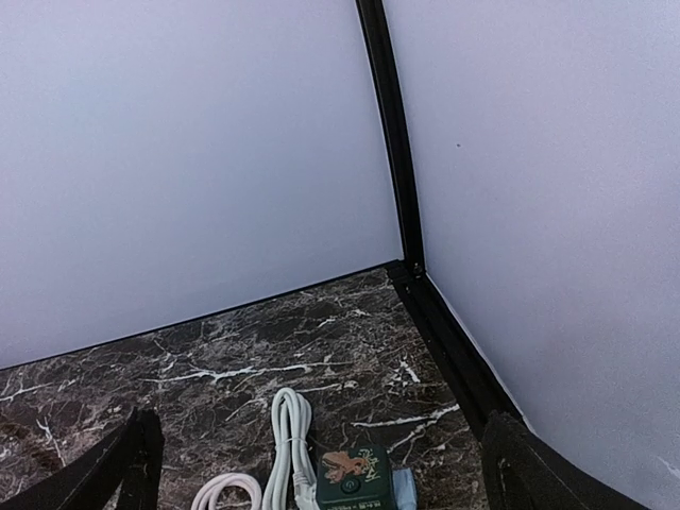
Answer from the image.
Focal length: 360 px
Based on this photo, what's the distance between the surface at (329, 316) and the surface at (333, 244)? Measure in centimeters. 13.1 cm.
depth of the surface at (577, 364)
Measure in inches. 9.2 in.
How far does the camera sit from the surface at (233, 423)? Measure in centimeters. 39.4 cm.
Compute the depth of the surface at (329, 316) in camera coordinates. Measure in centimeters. 52.6 cm.
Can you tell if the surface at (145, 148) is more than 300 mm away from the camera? Yes.
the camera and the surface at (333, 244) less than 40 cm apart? No.
